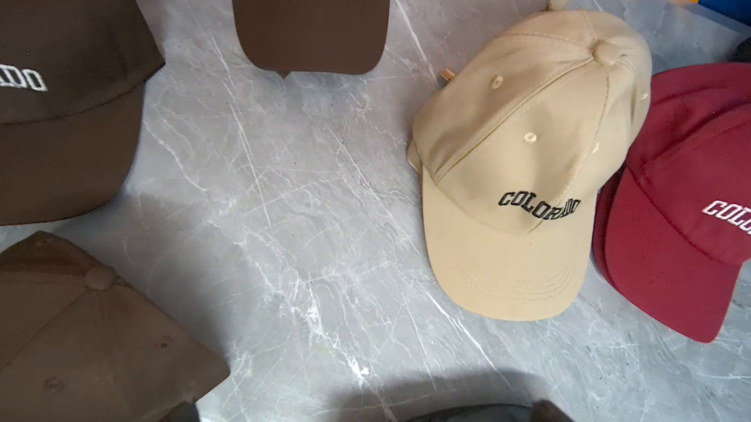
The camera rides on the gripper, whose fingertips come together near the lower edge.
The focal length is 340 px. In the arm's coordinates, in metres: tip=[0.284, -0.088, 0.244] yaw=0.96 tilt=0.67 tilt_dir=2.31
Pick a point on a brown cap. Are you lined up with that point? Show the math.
Brown cap: at (74, 363)
Going straight down, the gripper lands at: (325, 330)
Offset right in the picture ≈ -0.150 m
Offset up in the picture ≈ -0.005 m
Picture right, in the arm's axes = (cos(yaw), sin(yaw)) = (cos(0.96), sin(0.96)) = (0.574, 0.819)
Picture up, in the arm's axes = (-sin(yaw), cos(yaw)) = (-0.819, 0.574)
Move = offset right × picture right + offset up × picture up = -0.150 × (0.574, 0.819) + (-0.005) × (-0.819, 0.574) = (-0.082, -0.126) m
New position = tip + move = (0.284, -0.088) + (-0.082, -0.126) = (0.202, -0.214) m
Length of the move = √((-0.082)² + (-0.126)²) = 0.150 m
Lined up (within 0.02 m)? 0.150 ≥ 0.02, so no
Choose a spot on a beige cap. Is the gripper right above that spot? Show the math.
Beige cap: at (521, 138)
Going straight down, the gripper lands at: (325, 330)
Offset right in the picture ≈ 0.135 m
Offset up in the picture ≈ 0.137 m
Picture right, in the arm's axes = (cos(yaw), sin(yaw)) = (cos(0.96), sin(0.96)) = (0.574, 0.819)
Picture up, in the arm's axes = (-sin(yaw), cos(yaw)) = (-0.819, 0.574)
Move = offset right × picture right + offset up × picture up = 0.135 × (0.574, 0.819) + 0.137 × (-0.819, 0.574) = (-0.035, 0.189) m
New position = tip + move = (0.284, -0.088) + (-0.035, 0.189) = (0.249, 0.101) m
Length of the move = √((-0.035)² + 0.189²) = 0.192 m
Lined up (within 0.02 m)? 0.192 ≥ 0.02, so no
